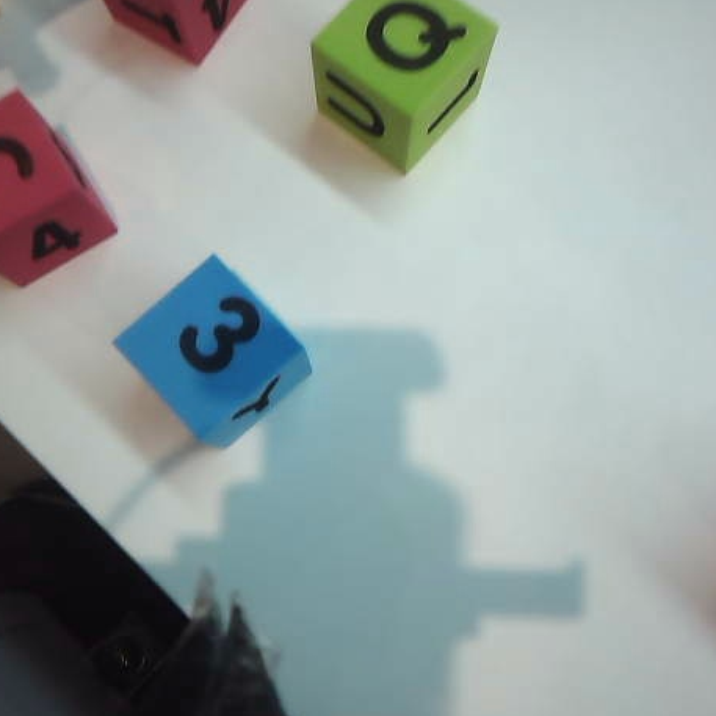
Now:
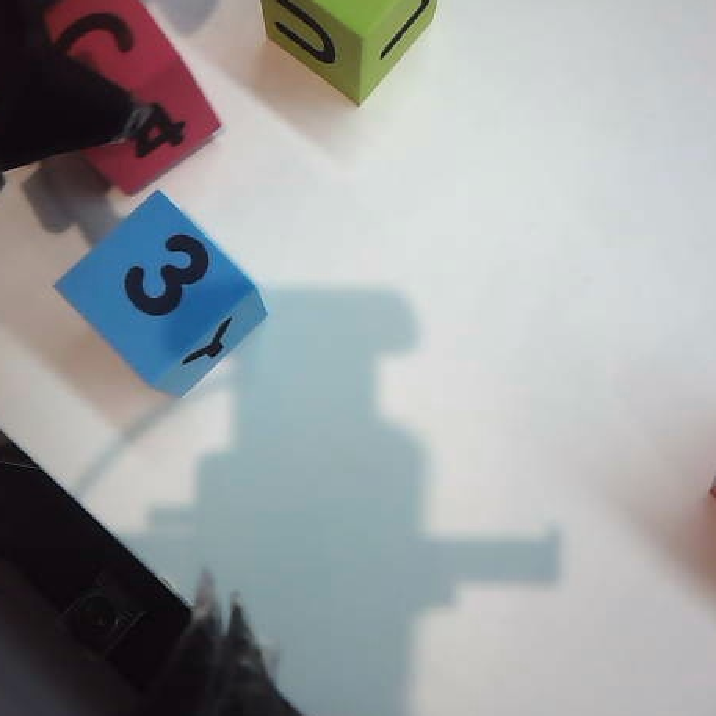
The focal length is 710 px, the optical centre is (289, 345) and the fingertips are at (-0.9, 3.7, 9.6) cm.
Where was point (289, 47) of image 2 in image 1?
[339, 121]
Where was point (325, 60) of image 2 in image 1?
[374, 133]
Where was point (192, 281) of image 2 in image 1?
[243, 341]
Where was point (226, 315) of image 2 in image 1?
[274, 374]
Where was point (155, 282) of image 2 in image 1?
[208, 341]
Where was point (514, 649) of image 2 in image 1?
[539, 690]
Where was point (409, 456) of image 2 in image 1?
[439, 498]
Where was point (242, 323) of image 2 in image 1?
[289, 381]
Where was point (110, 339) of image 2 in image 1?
[163, 393]
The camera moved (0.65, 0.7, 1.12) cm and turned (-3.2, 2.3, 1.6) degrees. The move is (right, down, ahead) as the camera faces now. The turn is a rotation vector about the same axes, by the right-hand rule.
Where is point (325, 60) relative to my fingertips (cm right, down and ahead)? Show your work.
Same point in image 1: (374, 133)
Lens distortion: small
Corrected for the turn = (374, 133) rotated by (3.2, -2.3, -1.6) degrees = (340, 88)
Disparity in y = 88 - 60 = 28 px
Pixels from centre = 88 - 345 = -257 px
Depth = (focal length · move down - pixels from centre · move ahead) / disparity = (710 · 0.7 - (-257) · 1.12) / 28 = (497 - (-287.84)) / 28 = 784.84 / 28 = 28.0 cm
Right of the camera = (x - centre x) · depth / focal length = (325 - 289) · 28.0 / 710 = 1.4 cm
Down from the camera = (y - centre y) · depth / focal length = (60 - 345) · 28.0 / 710 = -11.2 cm
From the fingertips = (right, down, depth) - fingertips = (1.4, -11.2, 28.0) - (-0.9, 3.7, 9.6) = (2.3, -14.9, 18.4) cm
Is that point where the fingertips would close? no
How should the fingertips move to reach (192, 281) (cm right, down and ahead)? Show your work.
Same point in image 1: (243, 341)
Lens distortion: small
Corrected for the turn = (243, 341) rotated by (3.2, -2.3, -1.6) degrees = (214, 303)
Disparity in x = 214 - 192 = 22 px
Pixels from centre = 214 - 289 = -75 px
Depth = (focal length · move right - pixels from centre · move ahead) / disparity = (710 · 0.65 - (-75) · 1.12) / 22 = (461.5 - (-84)) / 22 = 545.5 / 22 = 24.8 cm
Right of the camera = (x - centre x) · depth / focal length = (192 - 289) · 24.8 / 710 = -3.4 cm
Down from the camera = (y - centre y) · depth / focal length = (281 - 345) · 24.8 / 710 = -2.2 cm
From the fingertips = (right, down, depth) - fingertips = (-3.4, -2.2, 24.8) - (-0.9, 3.7, 9.6) = (-2.5, -5.9, 15.2) cm
Is that point where the fingertips would close? no
